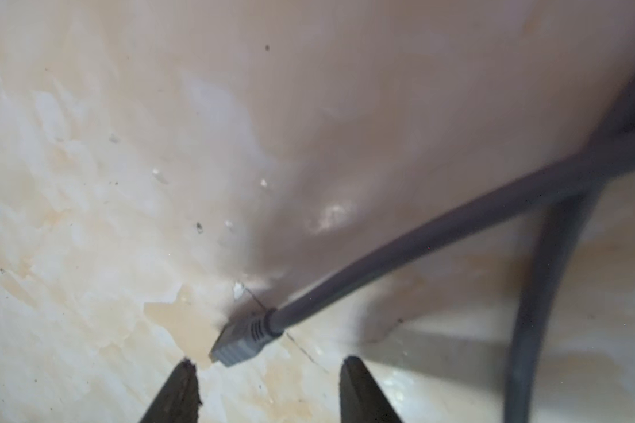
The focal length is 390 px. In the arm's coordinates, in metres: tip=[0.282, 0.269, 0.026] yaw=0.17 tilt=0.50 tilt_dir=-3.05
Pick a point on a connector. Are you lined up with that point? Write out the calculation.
Connector: pixel (246, 336)
Spot straight below the gripper: (300, 334)
Gap right in the picture ≈ -0.013 m
Gap up in the picture ≈ -0.001 m
Picture right, in the arm's axes = (cos(yaw), sin(yaw)) = (cos(0.17), sin(0.17)) = (0.986, 0.169)
Picture up, in the arm's axes = (-sin(yaw), cos(yaw)) = (-0.169, 0.986)
Move = gap right × picture right + gap up × picture up = -0.013 × (0.986, 0.169) + (-0.001) × (-0.169, 0.986) = (-0.013, -0.003) m
Goal = tip + move = (0.282, 0.269) + (-0.013, -0.003) = (0.269, 0.266) m
Length of the move = √((-0.013)² + (-0.003)²) = 0.013 m
Lined up (within 0.02 m)? 0.013 < 0.02, so yes
